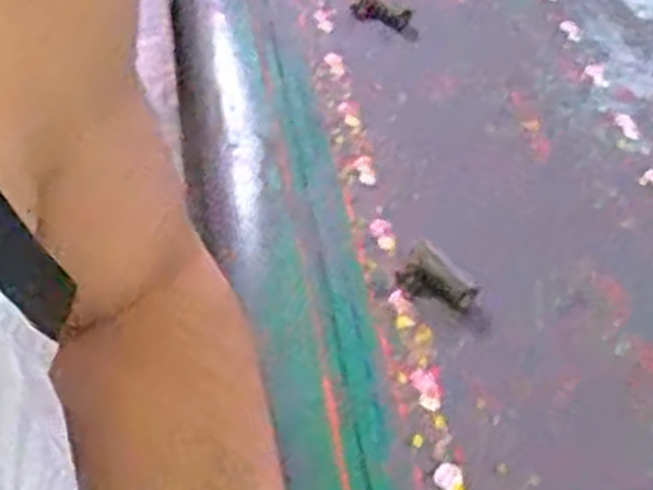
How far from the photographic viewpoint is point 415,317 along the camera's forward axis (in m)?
0.722

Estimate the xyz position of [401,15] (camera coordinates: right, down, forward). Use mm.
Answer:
(74, -226, 971)

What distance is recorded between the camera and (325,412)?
0.661 metres

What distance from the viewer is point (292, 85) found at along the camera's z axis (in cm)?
89.3

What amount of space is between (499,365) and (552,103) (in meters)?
0.308

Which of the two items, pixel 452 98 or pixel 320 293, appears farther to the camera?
pixel 452 98

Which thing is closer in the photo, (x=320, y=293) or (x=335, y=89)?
(x=320, y=293)

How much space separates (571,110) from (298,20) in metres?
0.288

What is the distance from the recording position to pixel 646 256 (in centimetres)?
78.2

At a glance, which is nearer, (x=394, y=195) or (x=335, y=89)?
(x=394, y=195)

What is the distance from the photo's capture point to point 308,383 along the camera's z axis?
2.218 feet

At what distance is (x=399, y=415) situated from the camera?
66.6 cm

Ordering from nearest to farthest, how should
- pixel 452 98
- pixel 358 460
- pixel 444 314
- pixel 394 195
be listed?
1. pixel 358 460
2. pixel 444 314
3. pixel 394 195
4. pixel 452 98

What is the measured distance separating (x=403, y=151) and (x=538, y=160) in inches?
4.66

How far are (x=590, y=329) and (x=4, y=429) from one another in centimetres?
55.9

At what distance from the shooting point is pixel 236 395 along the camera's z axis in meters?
0.419

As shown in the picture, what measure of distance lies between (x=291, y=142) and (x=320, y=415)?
273 millimetres

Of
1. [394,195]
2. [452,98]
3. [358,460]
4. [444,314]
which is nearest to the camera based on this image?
[358,460]

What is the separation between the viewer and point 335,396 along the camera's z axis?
0.672 m

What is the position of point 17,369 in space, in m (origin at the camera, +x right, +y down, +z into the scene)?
(-0.075, 0.030, 0.241)

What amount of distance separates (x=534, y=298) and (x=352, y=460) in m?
0.199

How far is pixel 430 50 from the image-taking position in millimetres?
970

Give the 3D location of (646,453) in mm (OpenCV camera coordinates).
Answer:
(213, 139, 664)
